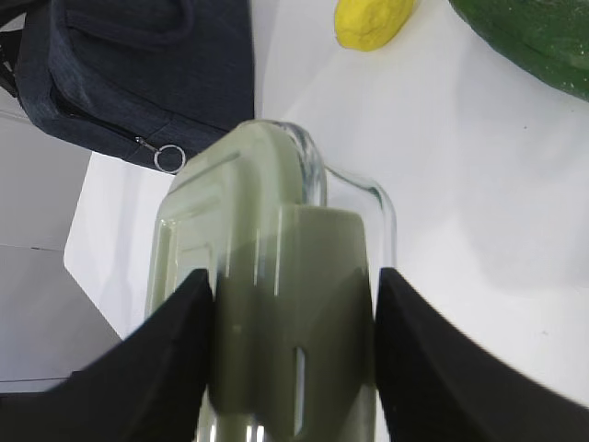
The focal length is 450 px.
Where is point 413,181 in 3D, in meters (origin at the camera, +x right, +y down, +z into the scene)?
(0.082, -0.015, 0.316)

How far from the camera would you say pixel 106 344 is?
5.323ft

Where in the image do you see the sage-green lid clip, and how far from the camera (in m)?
(295, 304), 0.099 m

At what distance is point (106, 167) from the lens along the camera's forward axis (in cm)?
79.2

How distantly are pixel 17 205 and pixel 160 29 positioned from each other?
1.13 metres

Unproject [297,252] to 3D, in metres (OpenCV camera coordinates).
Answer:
(0.000, 0.011, 0.101)

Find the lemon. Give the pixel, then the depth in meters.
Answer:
[370, 24], 0.333 meters

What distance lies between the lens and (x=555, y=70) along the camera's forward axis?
0.23 meters

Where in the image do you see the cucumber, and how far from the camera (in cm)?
(535, 41), 23.9 cm

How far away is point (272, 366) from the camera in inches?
3.86

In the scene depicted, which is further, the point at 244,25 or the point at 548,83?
the point at 244,25

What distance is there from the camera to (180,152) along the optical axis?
0.46 m

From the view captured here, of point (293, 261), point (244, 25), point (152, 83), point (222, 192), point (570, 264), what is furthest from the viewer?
point (244, 25)

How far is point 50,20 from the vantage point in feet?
1.20

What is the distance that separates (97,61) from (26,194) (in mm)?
1128

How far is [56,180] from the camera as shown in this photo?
134.6 cm

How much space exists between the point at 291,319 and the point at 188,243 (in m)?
0.06

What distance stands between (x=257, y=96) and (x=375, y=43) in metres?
0.17

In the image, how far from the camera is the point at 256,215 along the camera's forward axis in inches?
4.39

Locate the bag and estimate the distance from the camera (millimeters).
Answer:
[139,64], 394 millimeters

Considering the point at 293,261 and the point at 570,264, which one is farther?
the point at 570,264
